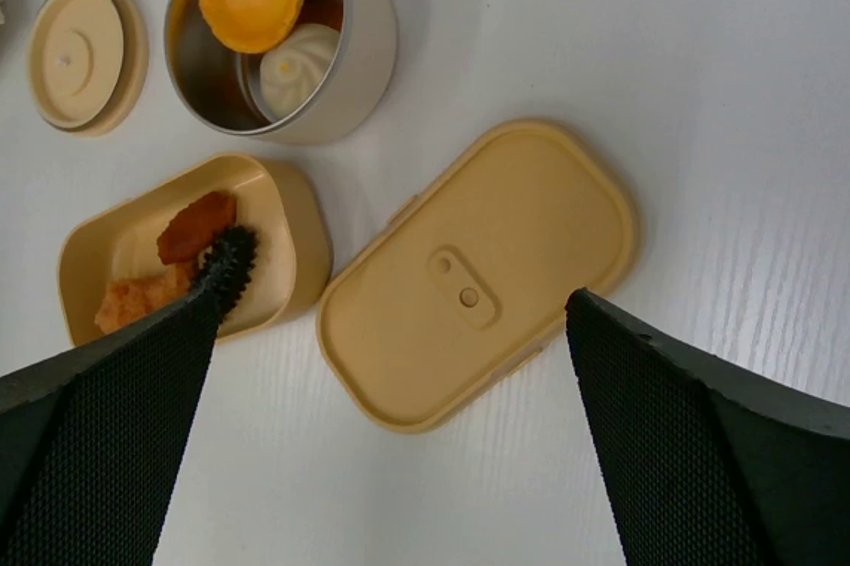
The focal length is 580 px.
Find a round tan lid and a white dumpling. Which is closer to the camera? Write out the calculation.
Round tan lid: at (78, 45), depth ≈ 42.0 cm
White dumpling: at (294, 66), depth ≈ 30.6 cm
Compare the depths: 30.6 < 42.0
Closer to the camera: white dumpling
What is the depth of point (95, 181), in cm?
42.7
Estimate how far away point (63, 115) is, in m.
0.43
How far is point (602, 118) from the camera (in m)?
0.28
